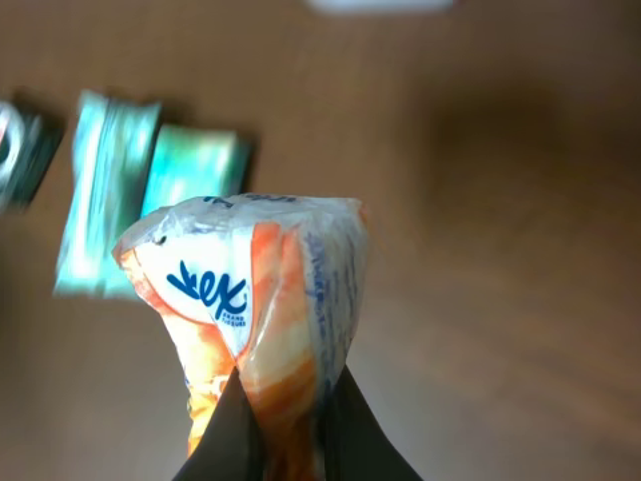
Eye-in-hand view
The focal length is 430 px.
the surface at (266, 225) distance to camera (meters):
0.075
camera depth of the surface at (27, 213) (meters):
0.298
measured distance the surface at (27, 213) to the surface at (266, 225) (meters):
0.304
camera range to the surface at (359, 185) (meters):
0.247
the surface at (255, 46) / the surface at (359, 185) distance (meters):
0.114
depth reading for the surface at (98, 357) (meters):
0.275
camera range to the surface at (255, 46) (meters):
0.270
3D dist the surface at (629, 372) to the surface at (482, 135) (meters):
0.131
